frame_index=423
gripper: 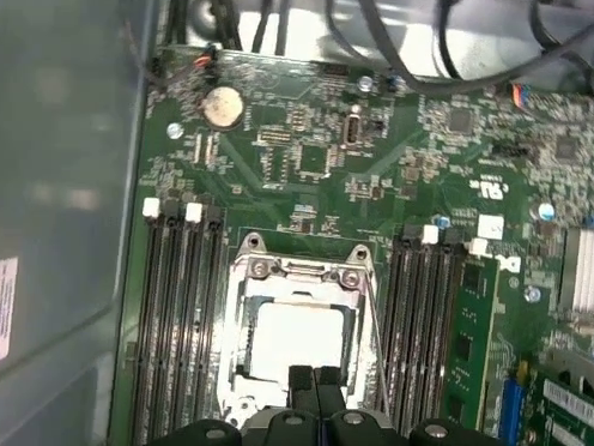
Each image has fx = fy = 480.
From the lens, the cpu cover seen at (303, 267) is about 240 mm away.
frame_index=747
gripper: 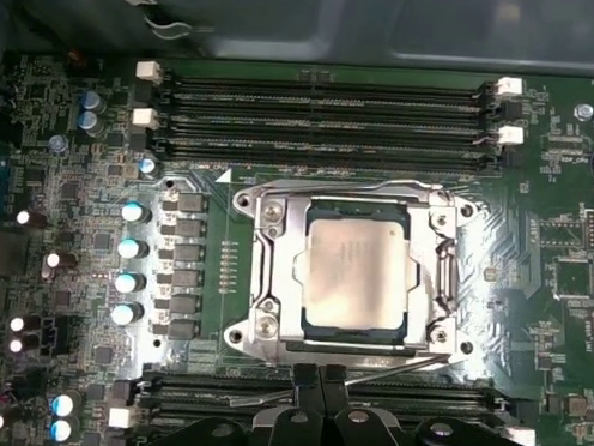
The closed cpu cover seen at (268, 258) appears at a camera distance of 194 mm.
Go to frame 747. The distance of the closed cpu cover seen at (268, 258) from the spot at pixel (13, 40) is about 139 mm.
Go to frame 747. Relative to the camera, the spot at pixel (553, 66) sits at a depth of 204 mm.
